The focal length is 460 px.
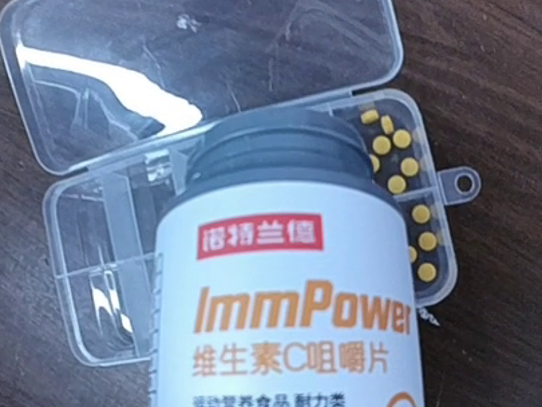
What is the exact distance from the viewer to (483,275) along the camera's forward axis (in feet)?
0.447

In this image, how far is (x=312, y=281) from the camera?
0.065 m

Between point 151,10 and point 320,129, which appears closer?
point 320,129

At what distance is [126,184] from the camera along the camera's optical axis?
0.484 feet

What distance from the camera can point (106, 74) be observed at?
0.539 feet

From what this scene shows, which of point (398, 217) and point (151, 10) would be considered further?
point (151, 10)

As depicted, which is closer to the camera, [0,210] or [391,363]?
[391,363]

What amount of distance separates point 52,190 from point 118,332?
0.181 ft

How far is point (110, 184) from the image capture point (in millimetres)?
148

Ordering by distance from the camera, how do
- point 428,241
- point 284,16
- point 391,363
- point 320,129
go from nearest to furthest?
point 391,363, point 320,129, point 428,241, point 284,16

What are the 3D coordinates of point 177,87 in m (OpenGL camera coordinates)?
(-0.034, 0.042, -0.159)

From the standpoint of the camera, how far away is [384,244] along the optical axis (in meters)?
0.074

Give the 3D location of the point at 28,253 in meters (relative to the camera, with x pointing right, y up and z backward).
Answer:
(-0.098, -0.018, -0.164)

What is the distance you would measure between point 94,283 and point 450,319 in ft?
0.393

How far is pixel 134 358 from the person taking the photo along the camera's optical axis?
0.138 metres

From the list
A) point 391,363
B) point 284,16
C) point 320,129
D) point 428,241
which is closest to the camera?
point 391,363

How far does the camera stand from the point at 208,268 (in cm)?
6.8

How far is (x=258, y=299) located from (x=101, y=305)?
0.100 meters

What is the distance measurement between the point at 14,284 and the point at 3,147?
0.190 feet

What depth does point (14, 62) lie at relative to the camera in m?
0.173

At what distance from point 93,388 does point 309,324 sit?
0.130 m

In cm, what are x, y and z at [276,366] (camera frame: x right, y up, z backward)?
(0.1, -2.2, -5.9)
